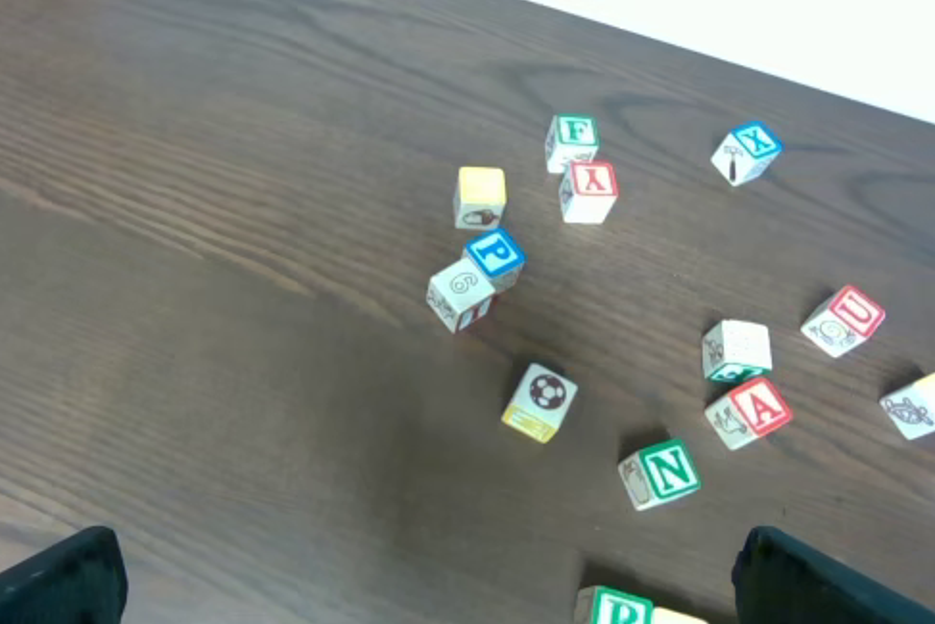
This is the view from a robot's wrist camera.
the pale block near 542,400 offset left or right of the gripper:
7 centimetres right
fingertip-to-plain-sided block near 930,404 distance:
42 centimetres
fingertips to the pale block near 542,400 along approach axis:
23 centimetres
